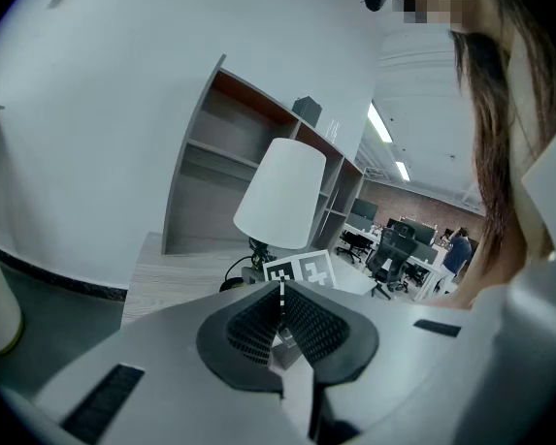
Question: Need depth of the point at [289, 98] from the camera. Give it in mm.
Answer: I'd say 499 millimeters.

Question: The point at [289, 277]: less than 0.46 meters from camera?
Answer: yes

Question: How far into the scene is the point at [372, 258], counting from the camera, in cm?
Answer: The point at [372, 258] sits about 194.7 centimeters away.

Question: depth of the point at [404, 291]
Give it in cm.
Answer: Around 232.6 centimeters.

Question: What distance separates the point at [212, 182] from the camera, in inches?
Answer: Roughly 19.2 inches.

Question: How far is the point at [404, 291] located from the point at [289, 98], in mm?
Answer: I'd say 3711 millimeters.

